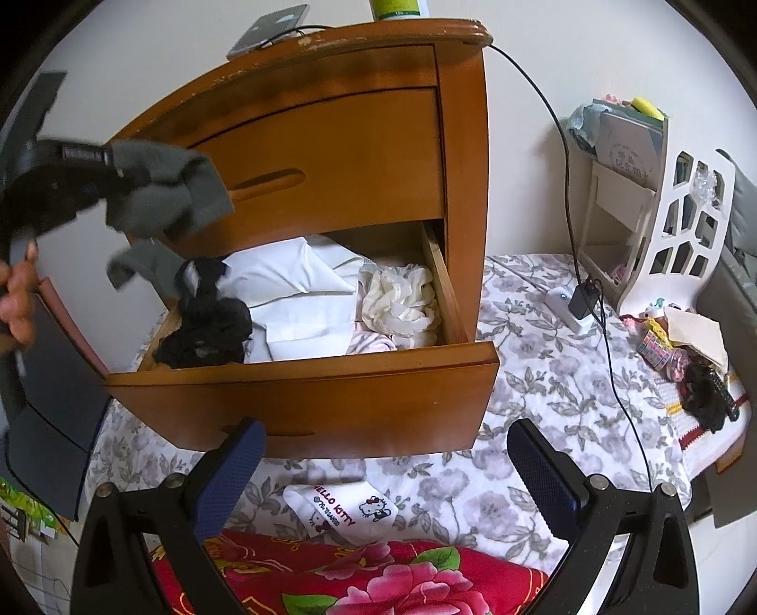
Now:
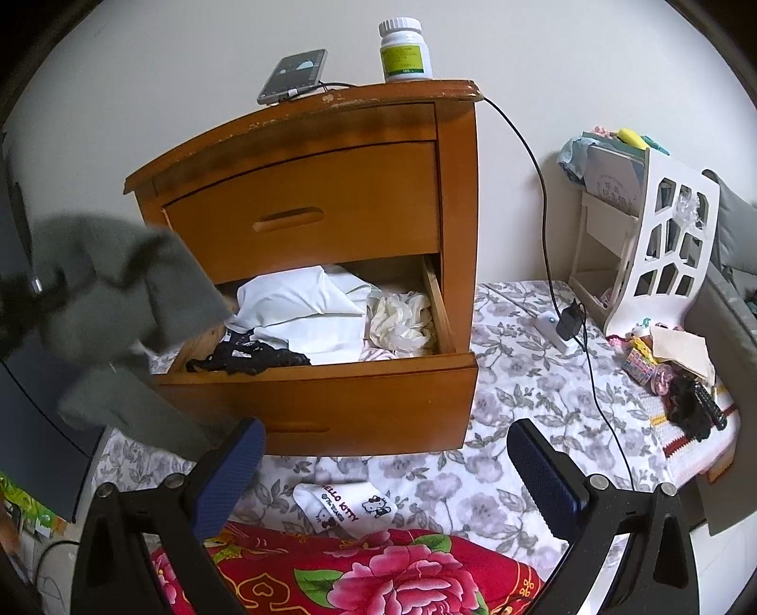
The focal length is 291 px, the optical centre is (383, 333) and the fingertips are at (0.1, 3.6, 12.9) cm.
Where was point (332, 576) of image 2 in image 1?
[325, 602]
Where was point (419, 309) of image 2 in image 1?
[420, 284]
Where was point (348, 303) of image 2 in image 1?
[336, 280]
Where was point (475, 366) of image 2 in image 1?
[494, 361]
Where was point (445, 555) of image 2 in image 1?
[454, 574]
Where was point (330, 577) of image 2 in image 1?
[323, 603]
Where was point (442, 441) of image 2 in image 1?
[452, 443]
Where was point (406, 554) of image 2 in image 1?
[408, 575]
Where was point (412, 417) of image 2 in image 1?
[420, 419]
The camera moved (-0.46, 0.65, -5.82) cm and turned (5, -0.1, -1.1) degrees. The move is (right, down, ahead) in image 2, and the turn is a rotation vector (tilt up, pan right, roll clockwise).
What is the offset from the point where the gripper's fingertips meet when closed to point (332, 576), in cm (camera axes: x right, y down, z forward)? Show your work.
Match in image 1: (325, 602)
Lens distortion: too large to triangulate
Depth ≈ 19.1 cm
Right of the camera ≈ -4.6 cm
Down from the camera ≈ 22.0 cm
Offset = (right, down, depth) - fingertips = (-4.6, 22.0, 19.1) - (0.1, 3.6, 12.9) = (-4.7, 18.4, 6.2) cm
Between the fingers? no
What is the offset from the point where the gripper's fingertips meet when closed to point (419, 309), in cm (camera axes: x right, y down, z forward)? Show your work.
Match in image 1: (420, 284)
Lens distortion: small
Without the rotation = (420, 284) rotated by (-5, 0.1, 1.1) degrees = (421, 311)
Parallax in x = 421 - 419 = 2 px, too small to triangulate
Depth ≈ 38.2 cm
Right of the camera = (x - centre x) × depth / focal length = (419 - 383) × 38.2 / 291 = 4.7 cm
Down from the camera = (y - centre y) × depth / focal length = (309 - 333) × 38.2 / 291 = -3.2 cm
Offset = (right, down, depth) - fingertips = (4.7, -3.2, 38.2) - (0.1, 3.6, 12.9) = (4.6, -6.8, 25.3) cm
Between the fingers? no
